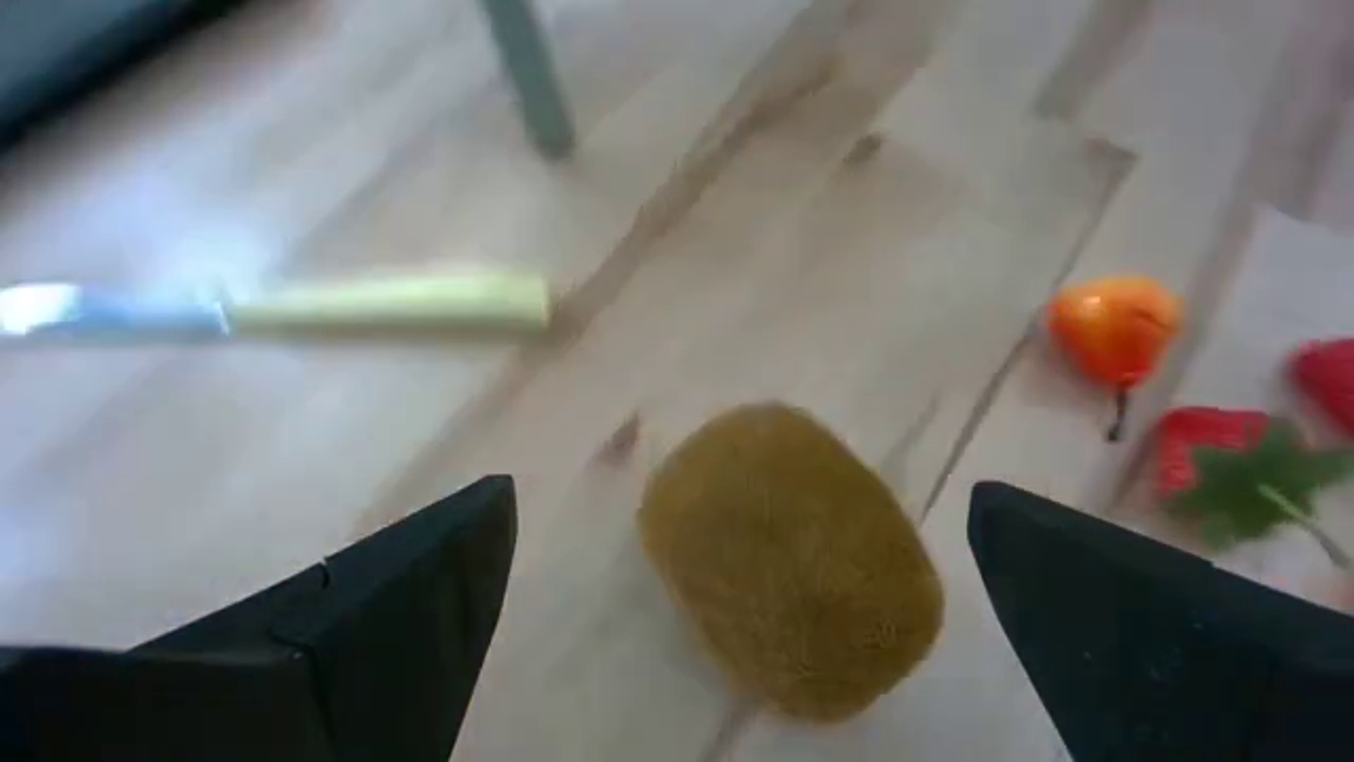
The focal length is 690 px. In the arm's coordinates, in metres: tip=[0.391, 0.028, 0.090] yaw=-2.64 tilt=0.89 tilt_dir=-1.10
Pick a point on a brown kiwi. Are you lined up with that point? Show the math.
Brown kiwi: pixel (790, 555)
Where the gripper would land if lowered straight down: (727, 570)
Gap right in the picture ≈ 0.013 m
Gap up in the picture ≈ 0.002 m
Picture right, in the arm's axes = (cos(yaw), sin(yaw)) = (cos(-2.64), sin(-2.64)) = (-0.877, -0.481)
Picture up, in the arm's axes = (-sin(yaw), cos(yaw)) = (0.481, -0.877)
Move = gap right × picture right + gap up × picture up = 0.013 × (-0.877, -0.481) + 0.002 × (0.481, -0.877) = (-0.010, -0.008) m
New position = tip + move = (0.391, 0.028) + (-0.010, -0.008) = (0.381, 0.020) m
Distance to move = √((-0.010)² + (-0.008)²) = 0.013 m
Lined up (within 0.02 m)? 0.013 < 0.02, so yes
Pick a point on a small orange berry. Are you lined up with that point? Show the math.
Small orange berry: pixel (1118, 329)
Where the gripper would land if lowered straight down: (727, 570)
Gap right in the picture ≈ 0.112 m
Gap up in the picture ≈ 0.071 m
Picture right, in the arm's axes = (cos(yaw), sin(yaw)) = (cos(-2.64), sin(-2.64)) = (-0.877, -0.481)
Picture up, in the arm's axes = (-sin(yaw), cos(yaw)) = (0.481, -0.877)
Move = gap right × picture right + gap up × picture up = 0.112 × (-0.877, -0.481) + 0.071 × (0.481, -0.877) = (-0.064, -0.116) m
New position = tip + move = (0.391, 0.028) + (-0.064, -0.116) = (0.327, -0.088) m
Distance to move = √((-0.064)² + (-0.116)²) = 0.132 m
Lined up (within 0.02 m)? 0.132 ≥ 0.02, so no
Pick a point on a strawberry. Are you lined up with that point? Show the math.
Strawberry: pixel (1213, 454)
Where the gripper would land if lowered straight down: (727, 570)
Gap right in the picture ≈ 0.124 m
Gap up in the picture ≈ 0.032 m
Picture right, in the arm's axes = (cos(yaw), sin(yaw)) = (cos(-2.64), sin(-2.64)) = (-0.877, -0.481)
Picture up, in the arm's axes = (-sin(yaw), cos(yaw)) = (0.481, -0.877)
Move = gap right × picture right + gap up × picture up = 0.124 × (-0.877, -0.481) + 0.032 × (0.481, -0.877) = (-0.093, -0.088) m
New position = tip + move = (0.391, 0.028) + (-0.093, -0.088) = (0.298, -0.060) m
Distance to move = √((-0.093)² + (-0.088)²) = 0.128 m
Lined up (within 0.02 m)? 0.128 ≥ 0.02, so no
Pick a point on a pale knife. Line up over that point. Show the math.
Pale knife: pixel (286, 312)
Where the gripper would land if lowered straight down: (727, 570)
Gap right in the picture ≈ -0.137 m
Gap up in the picture ≈ 0.096 m
Picture right, in the arm's axes = (cos(yaw), sin(yaw)) = (cos(-2.64), sin(-2.64)) = (-0.877, -0.481)
Picture up, in the arm's axes = (-sin(yaw), cos(yaw)) = (0.481, -0.877)
Move = gap right × picture right + gap up × picture up = -0.137 × (-0.877, -0.481) + 0.096 × (0.481, -0.877) = (0.166, -0.018) m
New position = tip + move = (0.391, 0.028) + (0.166, -0.018) = (0.557, 0.010) m
Distance to move = √(0.166² + (-0.018)²) = 0.167 m
Already lined up (within 0.02 m)? 0.167 ≥ 0.02, so no
